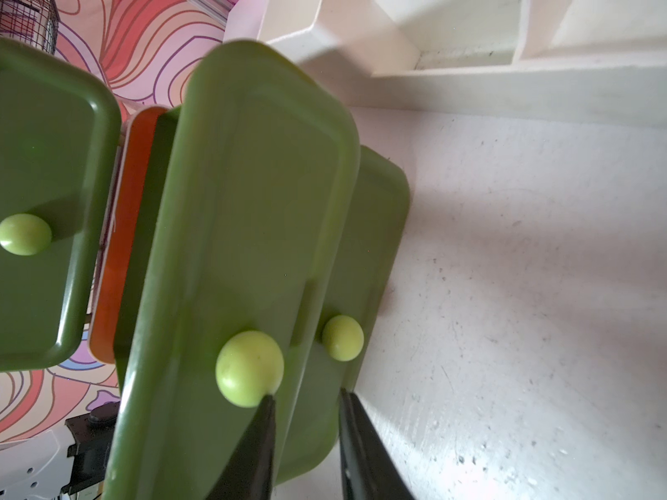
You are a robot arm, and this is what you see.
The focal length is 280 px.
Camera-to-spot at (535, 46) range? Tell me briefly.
Somewhere near 4.6 inches.
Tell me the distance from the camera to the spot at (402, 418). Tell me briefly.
About 6.8 inches from the camera.
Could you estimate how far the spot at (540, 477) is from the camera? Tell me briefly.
Estimated at 4.9 inches.
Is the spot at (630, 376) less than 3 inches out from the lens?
no
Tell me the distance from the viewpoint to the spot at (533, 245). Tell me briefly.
Around 5.4 inches.
